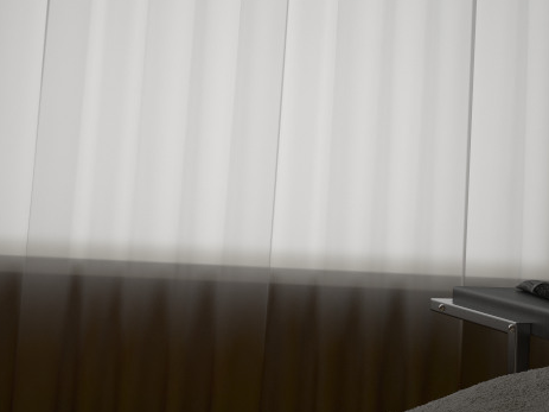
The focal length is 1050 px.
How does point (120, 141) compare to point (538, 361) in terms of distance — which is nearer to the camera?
point (120, 141)

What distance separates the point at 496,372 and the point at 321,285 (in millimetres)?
465

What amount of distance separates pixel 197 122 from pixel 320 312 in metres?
0.52

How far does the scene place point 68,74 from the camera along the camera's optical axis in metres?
2.29

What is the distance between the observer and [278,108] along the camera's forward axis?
7.81 feet

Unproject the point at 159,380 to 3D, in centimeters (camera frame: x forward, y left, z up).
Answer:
(238, 26, -38)

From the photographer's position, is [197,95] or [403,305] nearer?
[197,95]

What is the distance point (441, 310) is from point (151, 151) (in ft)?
2.67

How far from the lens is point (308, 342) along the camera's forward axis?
96.5 inches

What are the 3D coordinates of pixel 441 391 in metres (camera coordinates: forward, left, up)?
(2.47, -0.38, -0.42)

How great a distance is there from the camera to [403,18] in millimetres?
2452

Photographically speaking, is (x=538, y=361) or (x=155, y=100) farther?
(x=538, y=361)

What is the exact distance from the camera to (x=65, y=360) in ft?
7.75

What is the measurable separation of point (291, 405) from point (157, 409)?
301mm

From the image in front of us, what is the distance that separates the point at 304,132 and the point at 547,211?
620mm

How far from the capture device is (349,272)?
2446mm

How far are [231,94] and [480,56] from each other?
2.01 feet

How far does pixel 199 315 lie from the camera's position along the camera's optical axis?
240 centimetres

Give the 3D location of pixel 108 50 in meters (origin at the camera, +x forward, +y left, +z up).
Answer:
(2.32, 0.37, 0.35)

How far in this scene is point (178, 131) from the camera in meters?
2.37

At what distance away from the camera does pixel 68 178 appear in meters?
2.30
